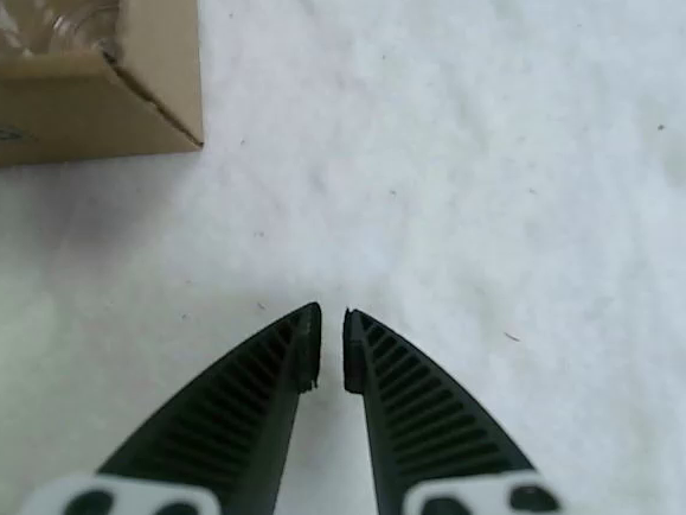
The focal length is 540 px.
viewer distance to the point at [341, 274]:
16.1cm
the point at [91, 332] camera depth:
16.3cm
estimated depth of the point at [268, 16]:
17.2cm
the point at [133, 134] distance to camera:
14.4cm
depth reading for the point at [582, 88]:
16.5cm
the point at [622, 464] depth (from camera):
15.3cm
depth to the point at [539, 265]:
16.0cm
